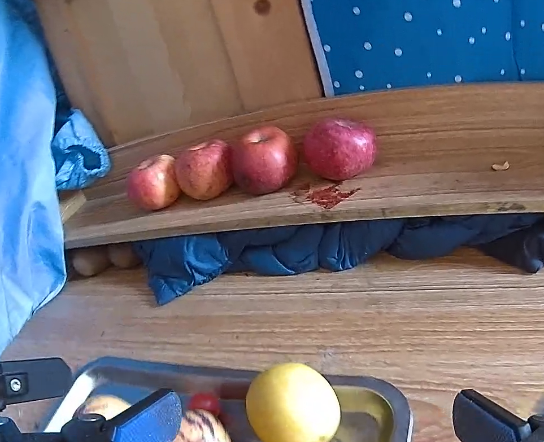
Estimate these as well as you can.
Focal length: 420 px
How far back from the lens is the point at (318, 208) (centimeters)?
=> It's 36.9 centimeters away.
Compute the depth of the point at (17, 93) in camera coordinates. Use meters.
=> About 0.488 meters from the camera.
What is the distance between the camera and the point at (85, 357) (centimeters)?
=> The camera is 39.0 centimeters from the point at (85, 357).
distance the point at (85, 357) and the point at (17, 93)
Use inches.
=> Roughly 14.5 inches in a straight line.
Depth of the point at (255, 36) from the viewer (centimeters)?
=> Depth: 41.5 centimeters.
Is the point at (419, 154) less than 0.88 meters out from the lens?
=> yes
